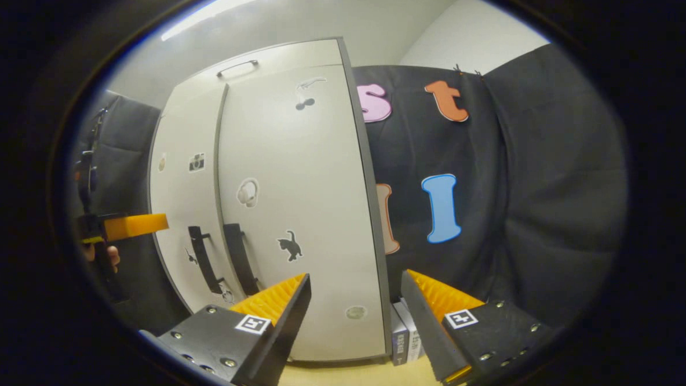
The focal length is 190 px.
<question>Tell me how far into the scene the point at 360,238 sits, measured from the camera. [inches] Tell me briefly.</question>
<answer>11.8 inches or so.</answer>
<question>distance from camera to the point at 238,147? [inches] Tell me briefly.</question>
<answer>Depth: 11.3 inches.</answer>
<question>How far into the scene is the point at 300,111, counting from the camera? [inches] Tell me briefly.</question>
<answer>Somewhere near 11.9 inches.</answer>
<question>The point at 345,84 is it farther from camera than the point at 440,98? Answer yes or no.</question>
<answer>no</answer>
